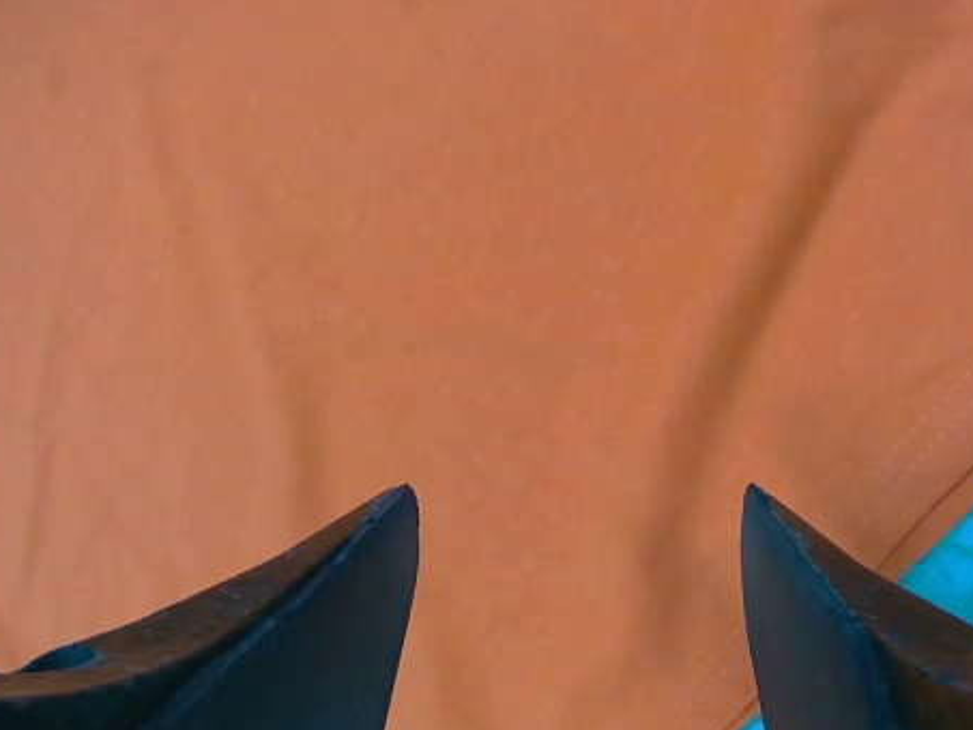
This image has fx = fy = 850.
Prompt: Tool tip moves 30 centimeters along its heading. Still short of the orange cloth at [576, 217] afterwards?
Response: No.

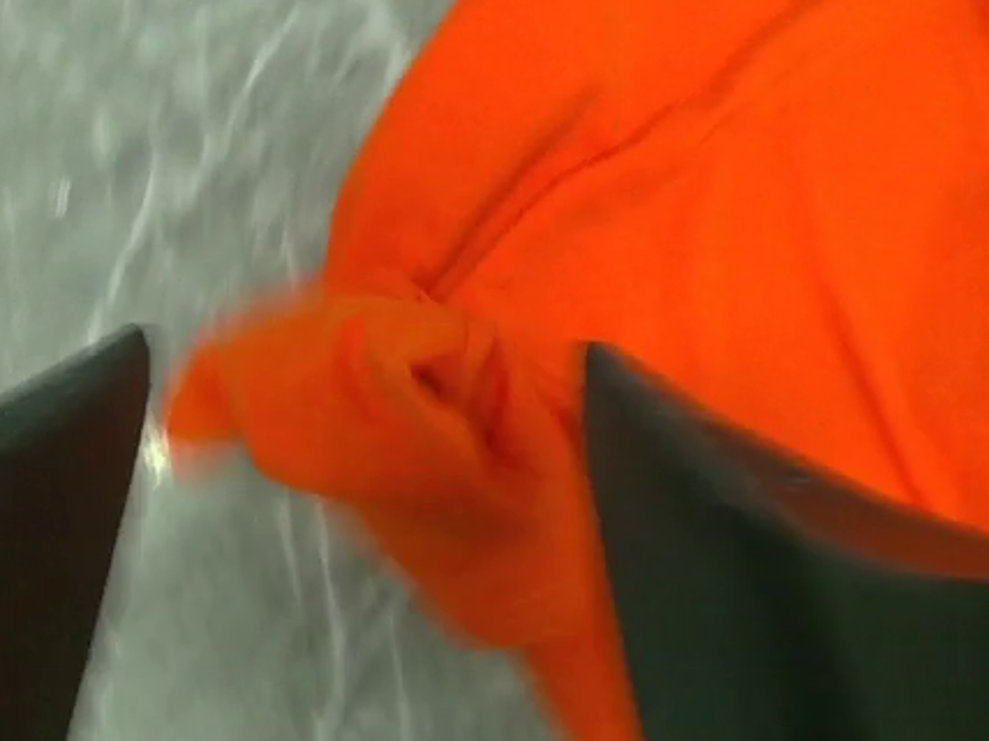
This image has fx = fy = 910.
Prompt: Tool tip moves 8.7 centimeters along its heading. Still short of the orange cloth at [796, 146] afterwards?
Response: Yes.

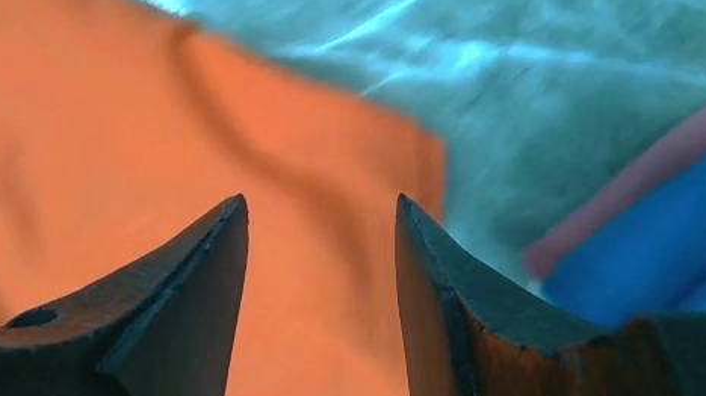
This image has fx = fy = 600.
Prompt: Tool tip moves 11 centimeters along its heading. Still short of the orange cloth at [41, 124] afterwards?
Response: No.

